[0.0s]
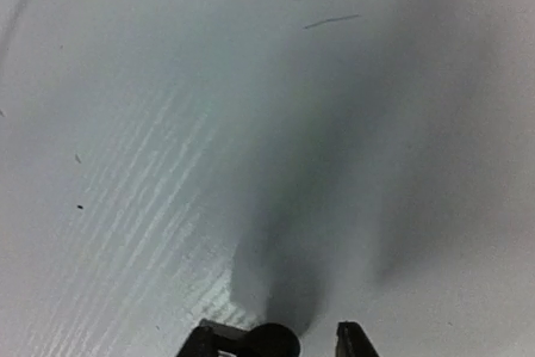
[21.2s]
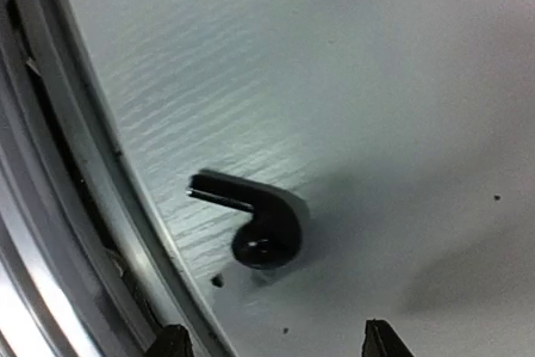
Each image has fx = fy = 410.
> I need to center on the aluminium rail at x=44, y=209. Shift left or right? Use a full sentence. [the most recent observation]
To reach the aluminium rail at x=44, y=209, the hand has to go left.
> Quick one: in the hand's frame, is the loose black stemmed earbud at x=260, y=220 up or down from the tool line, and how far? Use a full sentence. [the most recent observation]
In tool coordinates, the vertical delta from the gripper's pointing axis to the loose black stemmed earbud at x=260, y=220 is 2.6 cm up.
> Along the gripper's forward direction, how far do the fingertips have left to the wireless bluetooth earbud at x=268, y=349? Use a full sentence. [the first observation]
Counting only the direction the gripper points, the wireless bluetooth earbud at x=268, y=349 is ahead of the jaw tips by 0.6 cm.
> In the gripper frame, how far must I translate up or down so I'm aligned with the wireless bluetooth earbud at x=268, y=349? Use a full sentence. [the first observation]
In tool coordinates, the vertical delta from the gripper's pointing axis to the wireless bluetooth earbud at x=268, y=349 is 1.1 cm down.
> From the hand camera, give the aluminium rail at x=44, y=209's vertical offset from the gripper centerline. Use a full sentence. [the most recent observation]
On the wrist cam picture, the aluminium rail at x=44, y=209 is away from where the fingers aim, vertically, by 2.1 cm up.
